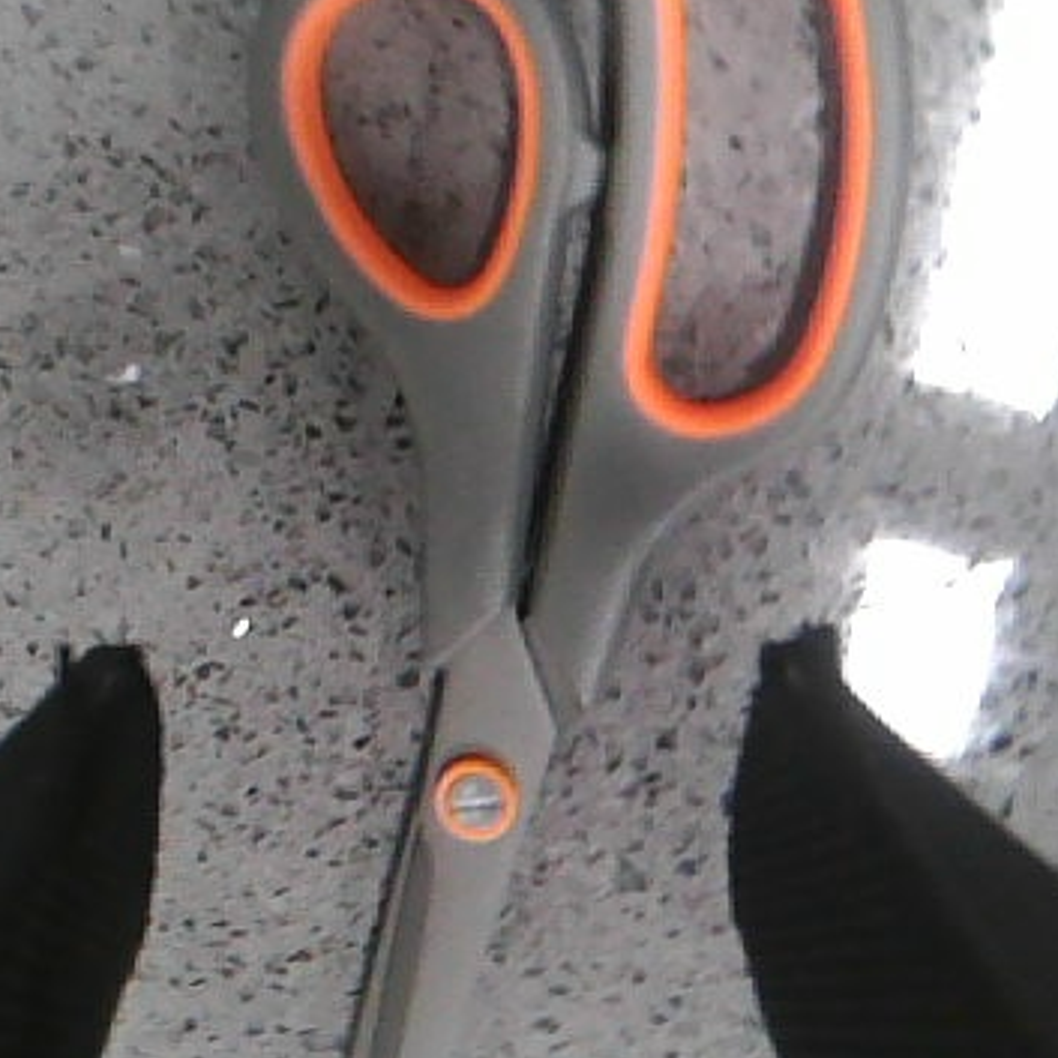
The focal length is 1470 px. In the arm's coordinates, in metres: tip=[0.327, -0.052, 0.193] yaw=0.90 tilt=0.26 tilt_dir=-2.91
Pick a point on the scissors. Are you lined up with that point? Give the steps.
Scissors: pixel (523, 594)
Spot straight below the gripper: (554, 506)
Error right in the picture ≈ -0.004 m
Error up in the picture ≈ -0.013 m
Picture right, in the arm's axes = (cos(yaw), sin(yaw)) = (cos(0.90), sin(0.90)) = (0.622, 0.783)
Picture up, in the arm's axes = (-sin(yaw), cos(yaw)) = (-0.783, 0.622)
Move = error right × picture right + error up × picture up = -0.004 × (0.622, 0.783) + (-0.013) × (-0.783, 0.622) = (0.008, -0.011) m
Goal = tip + move = (0.327, -0.052) + (0.008, -0.011) = (0.335, -0.063) m
Length of the move = √(0.008² + (-0.011)²) = 0.014 m
Lined up (within 0.02 m)? 0.014 < 0.02, so yes
